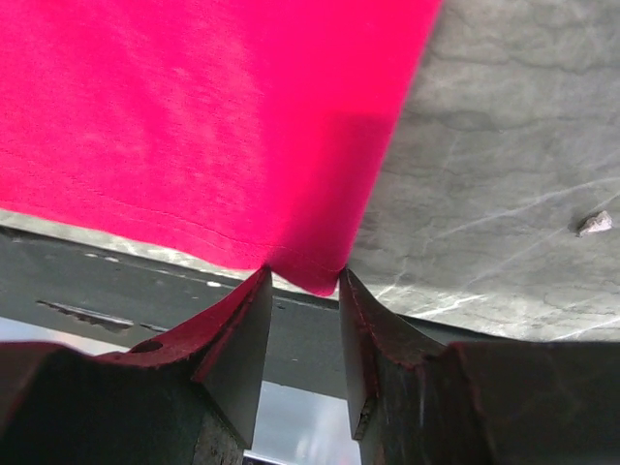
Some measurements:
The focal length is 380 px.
Query: What distance is the spot at pixel x=499, y=365 from the camera at?
Result: It's roughly 0.032 m from the lens.
Query: Can you tell how far the spot at pixel x=199, y=241 is from the camera?
Result: About 0.146 m from the camera.
Query: The spot at pixel x=89, y=325 is how far from the camera?
Result: About 0.238 m.
